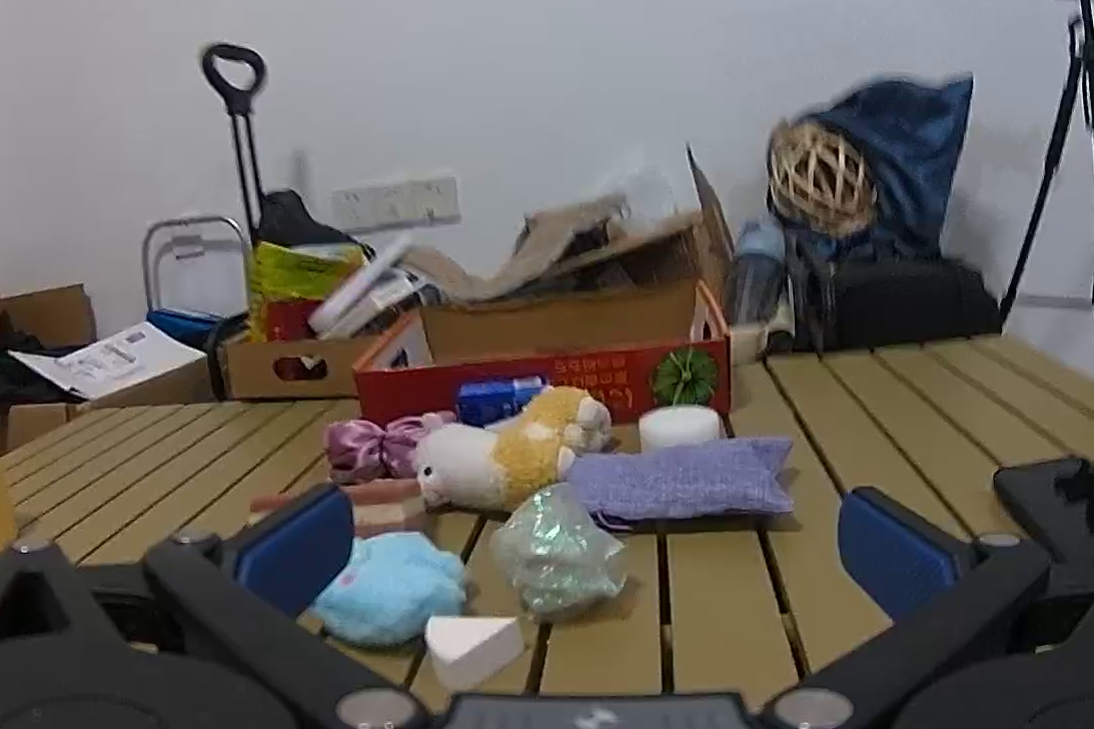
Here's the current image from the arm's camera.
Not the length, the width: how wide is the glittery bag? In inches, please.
Approximately 2.0 inches.
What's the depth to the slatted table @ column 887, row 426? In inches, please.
I'd estimate 21.5 inches.
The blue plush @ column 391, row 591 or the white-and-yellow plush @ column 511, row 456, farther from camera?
The white-and-yellow plush is further away.
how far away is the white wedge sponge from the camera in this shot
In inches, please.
I'd estimate 11.8 inches.
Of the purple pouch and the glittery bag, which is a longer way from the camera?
The purple pouch is further away.
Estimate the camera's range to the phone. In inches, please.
The depth is 14.2 inches.
